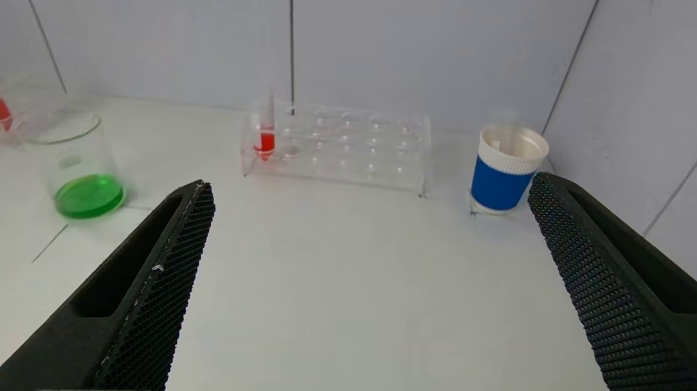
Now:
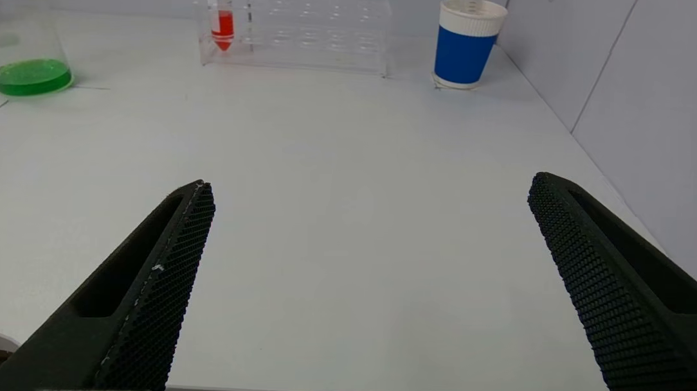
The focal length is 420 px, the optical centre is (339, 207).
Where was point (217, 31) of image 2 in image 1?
[258, 147]
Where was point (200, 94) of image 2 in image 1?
[239, 217]
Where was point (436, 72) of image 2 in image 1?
[473, 193]
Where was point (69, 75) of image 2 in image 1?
[121, 192]
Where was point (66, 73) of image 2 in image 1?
[119, 192]
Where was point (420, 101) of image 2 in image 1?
[453, 233]
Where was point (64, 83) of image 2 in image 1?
[117, 203]
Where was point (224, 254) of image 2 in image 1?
out of view
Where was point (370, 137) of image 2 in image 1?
[398, 285]
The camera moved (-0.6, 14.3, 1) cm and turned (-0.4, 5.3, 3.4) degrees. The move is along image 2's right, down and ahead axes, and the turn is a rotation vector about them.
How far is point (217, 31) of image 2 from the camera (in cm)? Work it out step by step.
Same point in image 1: (258, 147)
Lens distortion: small
With the camera's turn undone = (258, 147) rotated by (0.4, -5.3, -3.4) degrees = (213, 149)
Shift in y = 149 − 31 = 118 px
Pixels from centre = 149 − 207 = -58 px
Depth = (focal length × move down − pixels from centre × move ahead) / shift = (420 × 14.3 − (-58) × 1) / 118 = (6006 − (-58)) / 118 = 6064 / 118 = 51.4 cm
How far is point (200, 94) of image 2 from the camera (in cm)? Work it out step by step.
Same point in image 1: (239, 217)
Lens distortion: small
With the camera's turn undone = (239, 217) rotated by (0.4, -5.3, -3.4) degrees = (198, 222)
Shift in y = 222 − 94 = 128 px
Pixels from centre = 222 − 207 = 15 px
Depth = (focal length × move down − pixels from centre × move ahead) / shift = (420 × 14.3 − 15 × 1) / 128 = (6006 − 15) / 128 = 5991 / 128 = 46.8 cm
